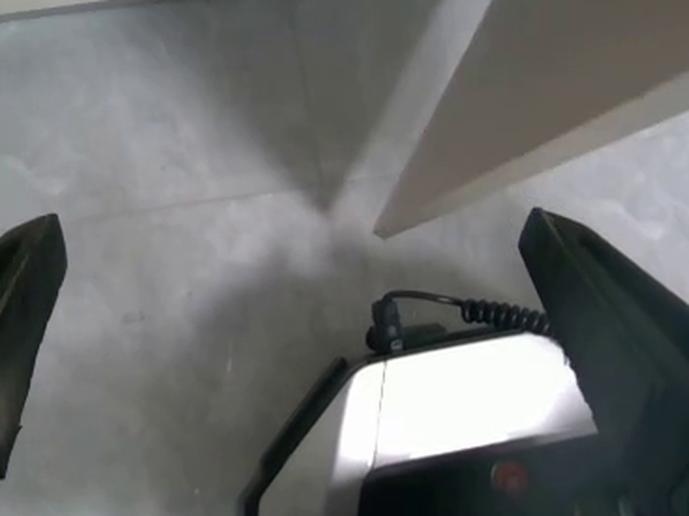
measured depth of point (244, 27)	782 mm
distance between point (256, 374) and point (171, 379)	107 mm
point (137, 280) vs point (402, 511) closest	point (402, 511)
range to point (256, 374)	773 mm
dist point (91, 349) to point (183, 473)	195 mm
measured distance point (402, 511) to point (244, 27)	596 mm
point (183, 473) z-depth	752 mm
